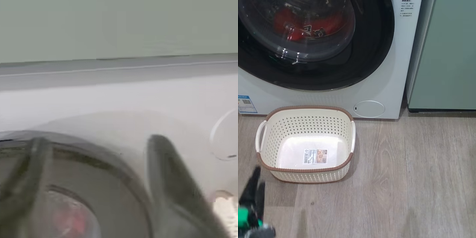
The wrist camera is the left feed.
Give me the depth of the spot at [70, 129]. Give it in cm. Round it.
57

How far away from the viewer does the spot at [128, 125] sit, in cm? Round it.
60

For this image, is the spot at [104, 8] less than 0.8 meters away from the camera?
yes

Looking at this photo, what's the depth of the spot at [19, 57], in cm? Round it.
51

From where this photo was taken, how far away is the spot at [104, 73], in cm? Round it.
56

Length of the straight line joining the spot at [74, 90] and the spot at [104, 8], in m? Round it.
0.13

